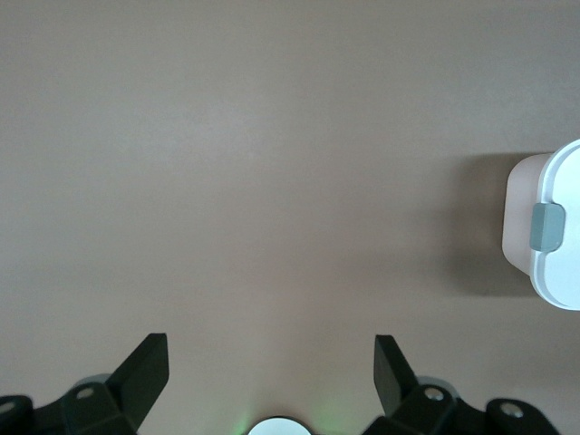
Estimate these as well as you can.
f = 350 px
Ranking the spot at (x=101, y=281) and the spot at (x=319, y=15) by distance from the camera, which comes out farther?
The spot at (x=101, y=281)
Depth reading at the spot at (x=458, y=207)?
Approximately 61.9 cm
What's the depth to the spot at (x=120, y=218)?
Approximately 65.6 cm
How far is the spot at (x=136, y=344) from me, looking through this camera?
Approximately 69.8 cm
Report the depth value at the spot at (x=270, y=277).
Approximately 65.9 cm
